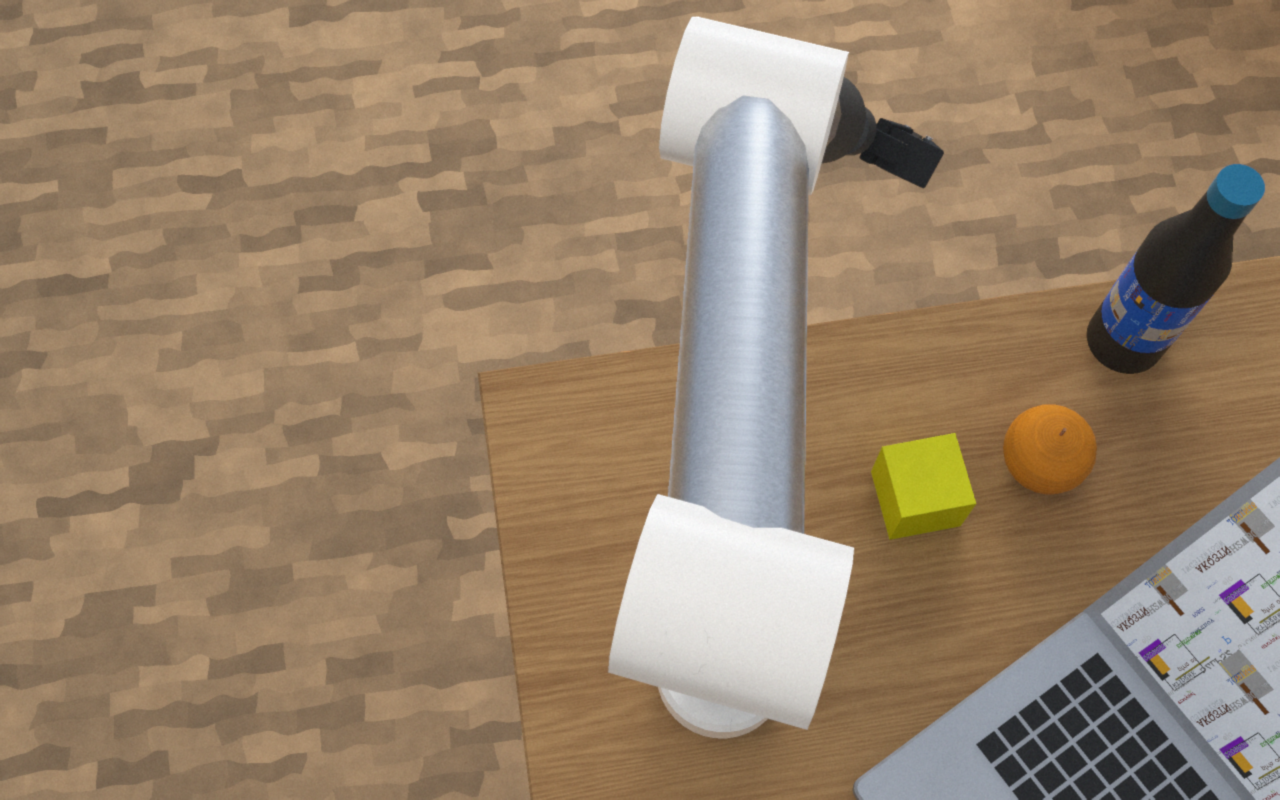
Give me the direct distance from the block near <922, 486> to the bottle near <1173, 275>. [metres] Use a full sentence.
The distance separating the block near <922, 486> and the bottle near <1173, 275> is roughly 0.221 m.
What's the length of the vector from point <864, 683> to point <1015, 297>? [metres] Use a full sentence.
The vector from point <864, 683> to point <1015, 297> has a length of 0.333 m.
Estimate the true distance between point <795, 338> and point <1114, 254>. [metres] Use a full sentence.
The Euclidean distance from point <795, 338> to point <1114, 254> measures 1.546 m.
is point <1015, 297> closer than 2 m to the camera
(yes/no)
Yes
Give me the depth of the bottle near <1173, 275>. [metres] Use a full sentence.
The distance between the lens and the bottle near <1173, 275> is 0.955 m.
